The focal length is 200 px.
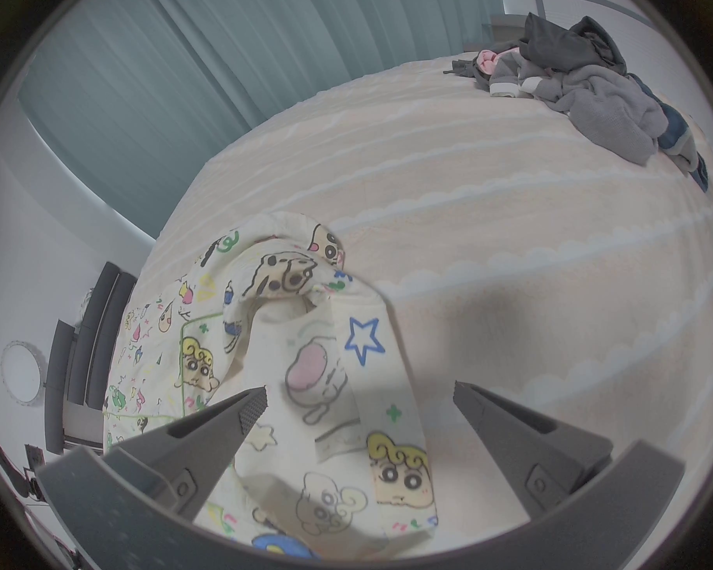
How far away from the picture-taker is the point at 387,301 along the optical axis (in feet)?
0.421

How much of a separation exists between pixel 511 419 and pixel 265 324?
0.420ft

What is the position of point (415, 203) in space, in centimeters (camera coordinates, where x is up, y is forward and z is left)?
(6.9, 16.1, -5.0)

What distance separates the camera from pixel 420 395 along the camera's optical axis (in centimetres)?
9.6

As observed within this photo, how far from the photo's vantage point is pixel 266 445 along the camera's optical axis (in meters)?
0.095

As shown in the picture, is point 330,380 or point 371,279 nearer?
point 330,380

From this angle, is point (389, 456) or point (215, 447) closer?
point (215, 447)

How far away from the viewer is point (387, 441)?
0.283 feet

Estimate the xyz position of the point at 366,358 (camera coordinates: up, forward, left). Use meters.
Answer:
(-0.039, 0.105, -0.005)

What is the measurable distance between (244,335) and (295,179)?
0.230 metres

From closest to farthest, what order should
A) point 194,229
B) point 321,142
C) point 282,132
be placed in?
point 321,142 → point 194,229 → point 282,132

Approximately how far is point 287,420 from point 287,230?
13.4 centimetres

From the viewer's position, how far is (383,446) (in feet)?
0.281

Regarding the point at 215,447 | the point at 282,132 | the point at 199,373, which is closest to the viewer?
the point at 215,447

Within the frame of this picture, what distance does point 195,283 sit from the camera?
15.8cm

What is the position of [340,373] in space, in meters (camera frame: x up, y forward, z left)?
(-0.049, 0.105, 0.009)

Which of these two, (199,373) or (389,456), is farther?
(199,373)

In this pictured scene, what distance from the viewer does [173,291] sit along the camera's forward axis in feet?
0.823

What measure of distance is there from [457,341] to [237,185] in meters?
0.468

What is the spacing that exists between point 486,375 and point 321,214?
19.2 cm

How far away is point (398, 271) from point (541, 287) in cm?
9.4

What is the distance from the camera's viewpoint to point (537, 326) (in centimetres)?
8.9

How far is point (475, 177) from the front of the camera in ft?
0.502
